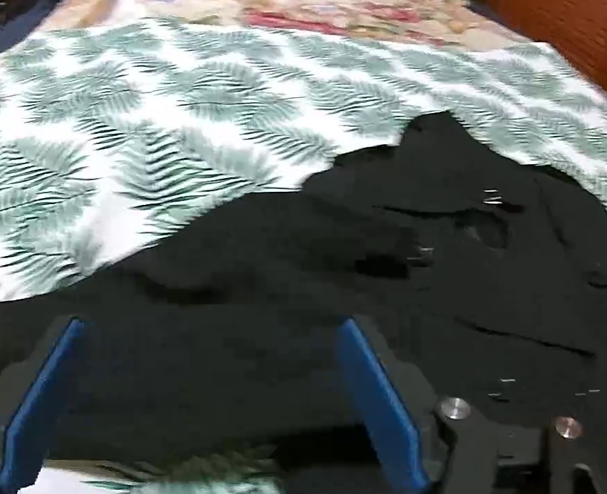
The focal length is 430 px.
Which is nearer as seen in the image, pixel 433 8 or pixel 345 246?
pixel 345 246

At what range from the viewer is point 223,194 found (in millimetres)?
343

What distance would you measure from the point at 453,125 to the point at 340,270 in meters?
0.278

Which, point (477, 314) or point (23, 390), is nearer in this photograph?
point (23, 390)

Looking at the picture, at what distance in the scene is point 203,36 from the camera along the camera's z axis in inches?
24.08

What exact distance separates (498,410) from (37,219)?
35.1 cm

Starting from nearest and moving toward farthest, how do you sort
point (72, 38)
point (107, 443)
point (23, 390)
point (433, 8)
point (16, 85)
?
point (23, 390)
point (107, 443)
point (16, 85)
point (72, 38)
point (433, 8)

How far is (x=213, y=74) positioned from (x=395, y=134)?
0.780 feet

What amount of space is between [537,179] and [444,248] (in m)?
0.187

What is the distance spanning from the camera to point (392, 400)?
0.085 meters

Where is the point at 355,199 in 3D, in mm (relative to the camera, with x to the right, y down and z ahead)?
(42, -37, 339)

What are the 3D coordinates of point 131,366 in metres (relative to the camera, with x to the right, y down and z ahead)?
(-0.083, 0.061, 0.194)

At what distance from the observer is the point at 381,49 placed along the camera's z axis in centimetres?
69.9

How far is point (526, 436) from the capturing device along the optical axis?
3.00 inches

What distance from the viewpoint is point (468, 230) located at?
35.0 cm

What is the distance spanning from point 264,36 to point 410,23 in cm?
44.1

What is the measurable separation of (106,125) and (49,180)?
98 millimetres

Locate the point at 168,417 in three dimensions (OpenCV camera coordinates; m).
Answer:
(-0.060, 0.081, 0.182)

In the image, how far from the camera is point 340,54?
0.640 m

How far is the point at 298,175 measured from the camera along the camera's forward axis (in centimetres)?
38.1

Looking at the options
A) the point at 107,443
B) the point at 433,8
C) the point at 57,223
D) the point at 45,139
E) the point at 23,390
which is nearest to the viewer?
the point at 23,390

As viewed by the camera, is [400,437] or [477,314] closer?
[400,437]

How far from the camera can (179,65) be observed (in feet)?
1.691
